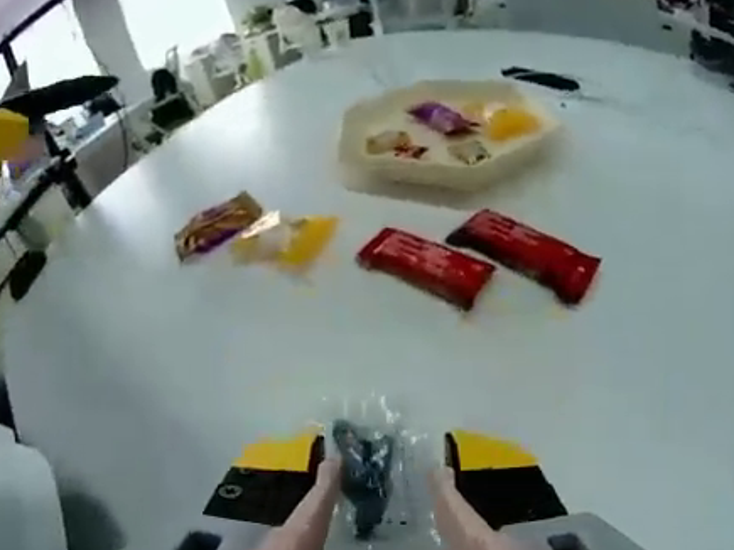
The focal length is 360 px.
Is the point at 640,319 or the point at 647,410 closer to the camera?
the point at 647,410

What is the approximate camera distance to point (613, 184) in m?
0.232

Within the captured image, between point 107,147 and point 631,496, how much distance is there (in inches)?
102.30

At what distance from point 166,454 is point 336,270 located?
0.160 m

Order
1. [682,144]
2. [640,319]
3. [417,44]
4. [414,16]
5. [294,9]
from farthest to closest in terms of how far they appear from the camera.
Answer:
[294,9]
[414,16]
[417,44]
[682,144]
[640,319]

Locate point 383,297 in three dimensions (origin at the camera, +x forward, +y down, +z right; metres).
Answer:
(0.209, 0.013, 0.010)

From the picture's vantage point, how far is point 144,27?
128.35 inches

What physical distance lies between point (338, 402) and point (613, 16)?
1093 millimetres

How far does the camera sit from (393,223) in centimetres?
25.5

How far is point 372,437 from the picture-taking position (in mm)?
142

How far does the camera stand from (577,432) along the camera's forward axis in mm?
127

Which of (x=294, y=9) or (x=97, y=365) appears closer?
(x=97, y=365)

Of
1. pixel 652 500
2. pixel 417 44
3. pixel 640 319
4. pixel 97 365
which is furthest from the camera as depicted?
pixel 417 44

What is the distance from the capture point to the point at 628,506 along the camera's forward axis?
0.095m

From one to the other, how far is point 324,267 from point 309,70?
68.2 cm

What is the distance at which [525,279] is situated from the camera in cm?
19.3

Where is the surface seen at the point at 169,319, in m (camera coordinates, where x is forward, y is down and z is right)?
(0.240, 0.034, -0.150)

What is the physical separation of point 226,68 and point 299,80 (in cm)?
407.5

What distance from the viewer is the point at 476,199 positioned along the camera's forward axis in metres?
0.253

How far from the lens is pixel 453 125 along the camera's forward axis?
308 mm

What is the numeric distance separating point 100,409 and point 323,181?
0.893 ft

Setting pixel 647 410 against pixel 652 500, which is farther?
pixel 647 410

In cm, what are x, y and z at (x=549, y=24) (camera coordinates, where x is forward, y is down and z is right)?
(70.4, -68.8, 48.9)
